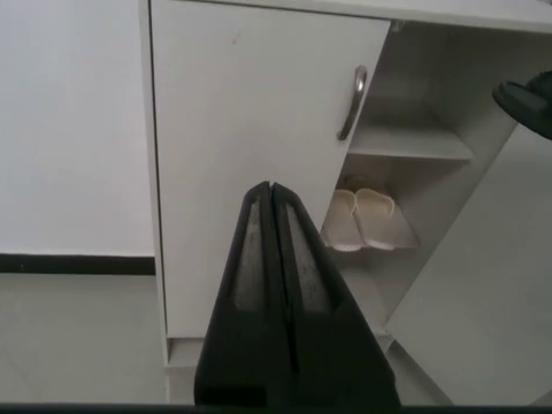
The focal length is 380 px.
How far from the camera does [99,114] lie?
2.318ft

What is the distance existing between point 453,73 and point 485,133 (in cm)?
15.0

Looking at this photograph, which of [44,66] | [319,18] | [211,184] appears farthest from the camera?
[44,66]

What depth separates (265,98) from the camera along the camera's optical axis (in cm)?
44.0

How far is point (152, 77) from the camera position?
1.285 feet

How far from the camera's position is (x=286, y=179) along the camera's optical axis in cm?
52.5

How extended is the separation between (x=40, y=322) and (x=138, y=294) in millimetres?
240

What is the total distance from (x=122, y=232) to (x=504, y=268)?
800mm

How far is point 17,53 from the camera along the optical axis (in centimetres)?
61.5

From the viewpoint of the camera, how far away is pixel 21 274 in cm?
94.0

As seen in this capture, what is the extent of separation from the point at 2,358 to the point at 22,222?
31.5 centimetres

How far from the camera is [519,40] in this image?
56.9cm

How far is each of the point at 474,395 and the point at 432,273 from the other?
24.0cm

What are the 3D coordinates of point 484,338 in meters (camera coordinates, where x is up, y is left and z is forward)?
(-0.229, -0.360, 0.687)

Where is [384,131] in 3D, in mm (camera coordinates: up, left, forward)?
(129, -182, 666)

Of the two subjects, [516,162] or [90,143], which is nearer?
[516,162]

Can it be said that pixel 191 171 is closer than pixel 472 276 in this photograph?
Yes

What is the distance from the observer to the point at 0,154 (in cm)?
72.5

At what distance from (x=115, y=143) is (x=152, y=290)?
1.406ft

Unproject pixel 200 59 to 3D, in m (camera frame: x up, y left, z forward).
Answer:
(0.156, 0.081, 0.394)

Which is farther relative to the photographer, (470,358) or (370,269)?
(370,269)

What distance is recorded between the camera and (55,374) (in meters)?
0.798

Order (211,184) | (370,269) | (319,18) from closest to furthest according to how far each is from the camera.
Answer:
1. (319,18)
2. (211,184)
3. (370,269)
